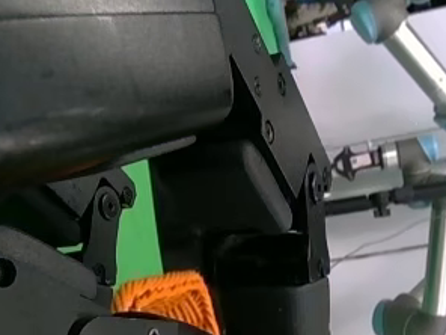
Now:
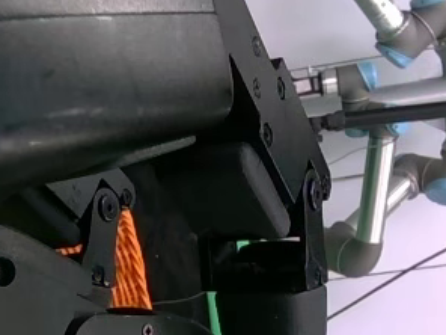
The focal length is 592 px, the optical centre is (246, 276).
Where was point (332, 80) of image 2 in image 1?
[392, 154]
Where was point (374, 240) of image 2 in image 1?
[441, 312]
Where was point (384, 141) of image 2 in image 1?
out of view
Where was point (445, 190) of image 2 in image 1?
out of view
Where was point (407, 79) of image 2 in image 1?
out of view
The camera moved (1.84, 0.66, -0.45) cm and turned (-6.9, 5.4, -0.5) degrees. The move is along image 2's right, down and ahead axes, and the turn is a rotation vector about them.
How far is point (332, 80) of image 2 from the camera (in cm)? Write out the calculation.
Same point in image 1: (392, 154)
Lens distortion: small
Corrected for the turn = (392, 154) rotated by (6.9, -5.4, 0.5) degrees = (339, 82)
Shift in x = 339 - 332 = 7 px, too small to triangulate
Depth by eye ≈ 150.6 cm
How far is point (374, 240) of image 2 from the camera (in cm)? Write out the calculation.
Same point in image 1: (441, 312)
Lens distortion: small
Corrected for the turn = (441, 312) rotated by (6.9, -5.4, 0.5) degrees = (381, 242)
Shift in x = 381 - 374 = 7 px, too small to triangulate
Depth by eye ≈ 160.0 cm
